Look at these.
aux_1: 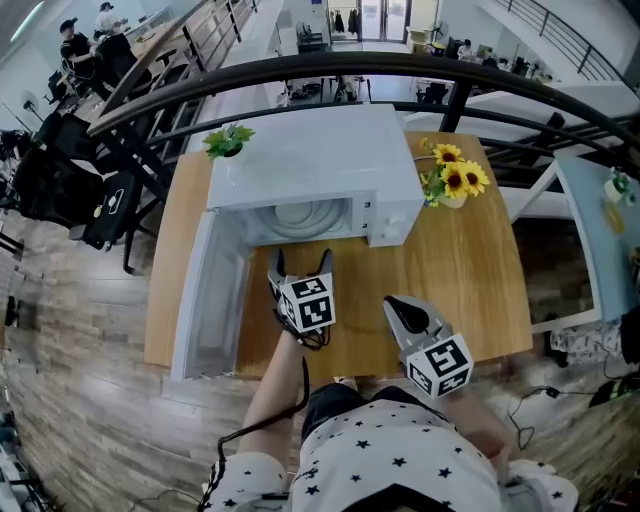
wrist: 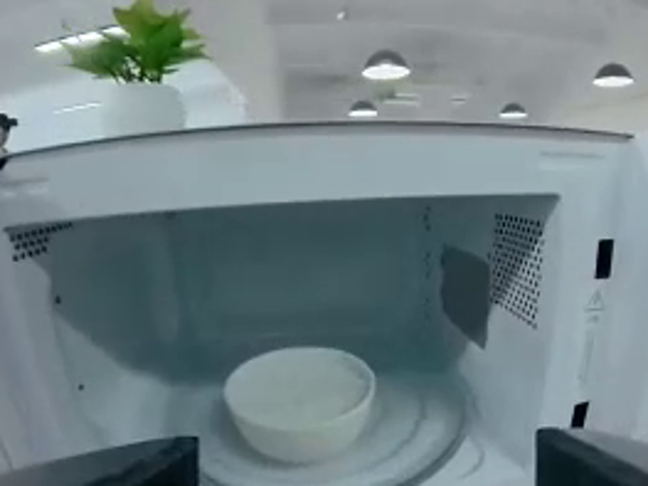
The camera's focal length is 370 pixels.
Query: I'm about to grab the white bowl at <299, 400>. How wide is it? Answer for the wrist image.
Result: I'd say 96 millimeters.
